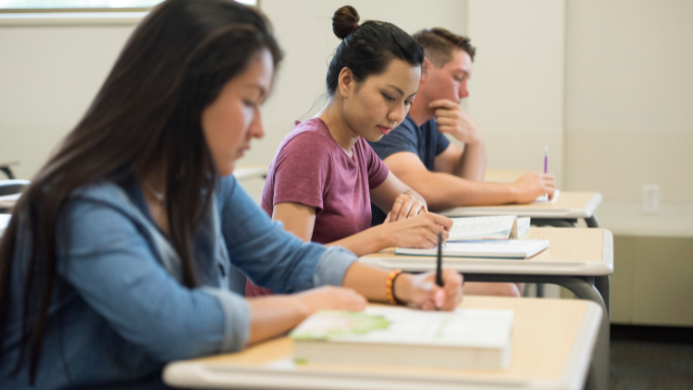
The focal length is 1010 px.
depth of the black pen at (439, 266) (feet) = 4.2
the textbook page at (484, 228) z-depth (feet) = 5.7
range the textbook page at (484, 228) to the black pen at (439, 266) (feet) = 1.6
